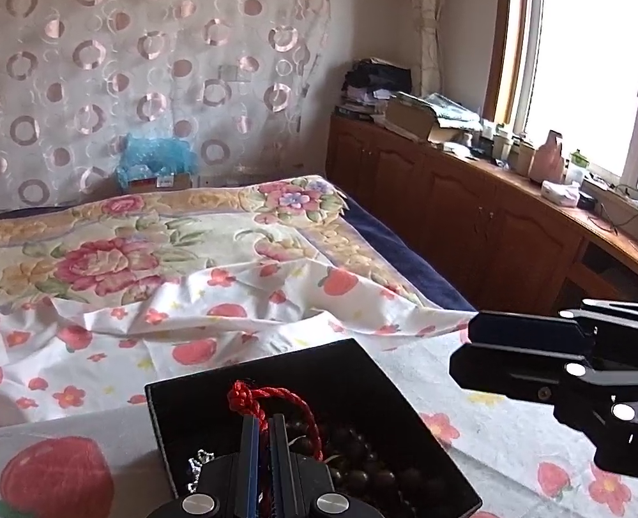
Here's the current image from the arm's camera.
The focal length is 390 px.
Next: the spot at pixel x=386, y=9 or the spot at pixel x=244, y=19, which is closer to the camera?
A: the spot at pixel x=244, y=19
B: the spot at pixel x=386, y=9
A
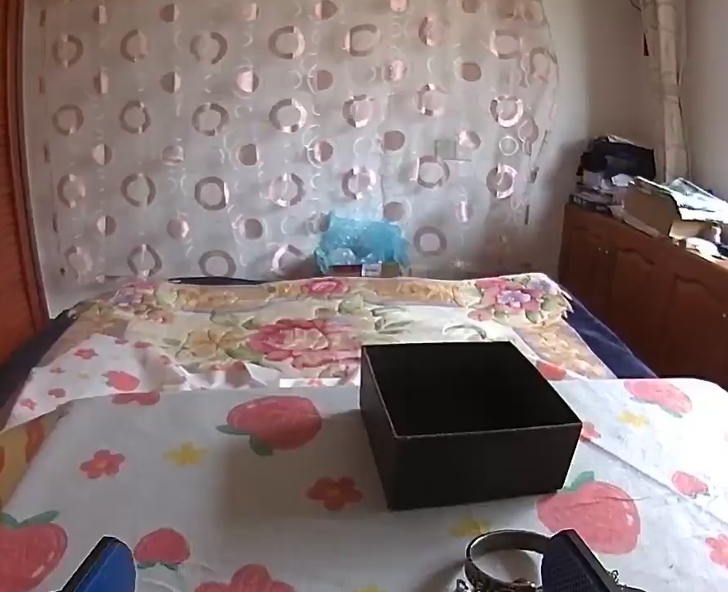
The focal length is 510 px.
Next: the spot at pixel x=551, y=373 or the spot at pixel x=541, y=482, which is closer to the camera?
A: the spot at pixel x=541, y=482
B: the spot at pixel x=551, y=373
A
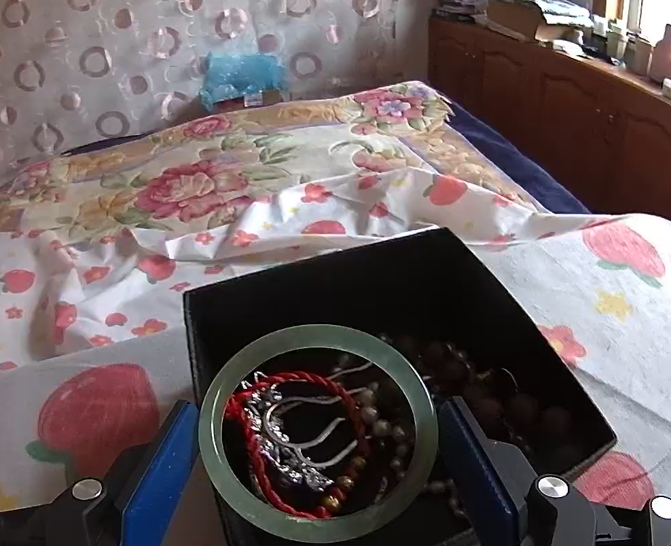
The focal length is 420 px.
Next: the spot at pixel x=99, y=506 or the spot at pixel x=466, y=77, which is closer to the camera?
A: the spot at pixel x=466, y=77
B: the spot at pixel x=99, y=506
B
